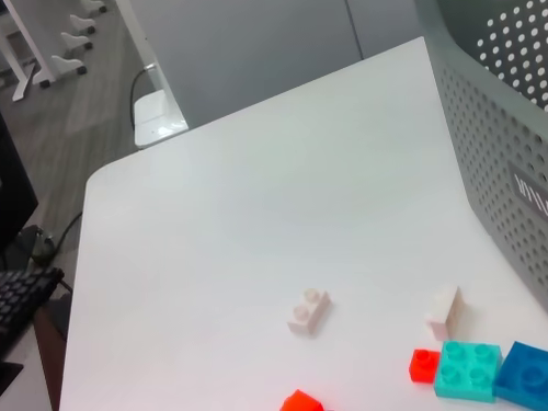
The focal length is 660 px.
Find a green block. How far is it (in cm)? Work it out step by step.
Pixel: (468, 367)
Edges: (438, 367), (496, 374)
Apparent span = √((496 - 438)² + (374 - 367)²) = 58 px
True span ≈ 2.9 cm
Distance = focal length × true span / apparent span = 660 × 2.9 / 58 = 33.0 cm
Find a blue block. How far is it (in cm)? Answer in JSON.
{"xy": [534, 377], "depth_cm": 33.6}
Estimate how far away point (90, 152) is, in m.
2.464
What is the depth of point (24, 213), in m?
0.939
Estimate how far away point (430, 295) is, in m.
0.413
